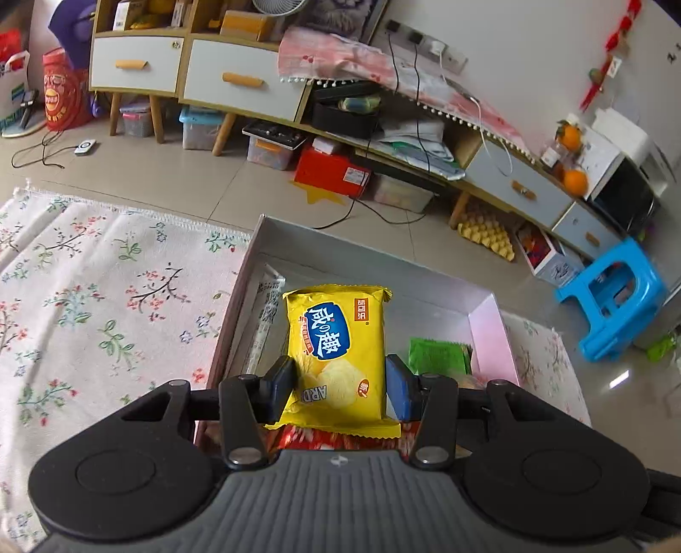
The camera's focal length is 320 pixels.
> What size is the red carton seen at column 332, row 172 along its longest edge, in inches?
I make the red carton seen at column 332, row 172 about 8.8 inches.
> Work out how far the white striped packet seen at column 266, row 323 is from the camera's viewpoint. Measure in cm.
About 20.1 centimeters from the camera.
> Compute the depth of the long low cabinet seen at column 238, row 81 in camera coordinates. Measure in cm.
Estimated at 69.7 centimeters.
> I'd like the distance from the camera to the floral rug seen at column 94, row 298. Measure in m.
It's about 0.192 meters away.
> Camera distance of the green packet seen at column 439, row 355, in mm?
Depth: 227 millimeters.
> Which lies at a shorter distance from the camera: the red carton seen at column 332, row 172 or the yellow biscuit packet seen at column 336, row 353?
Should be the yellow biscuit packet.
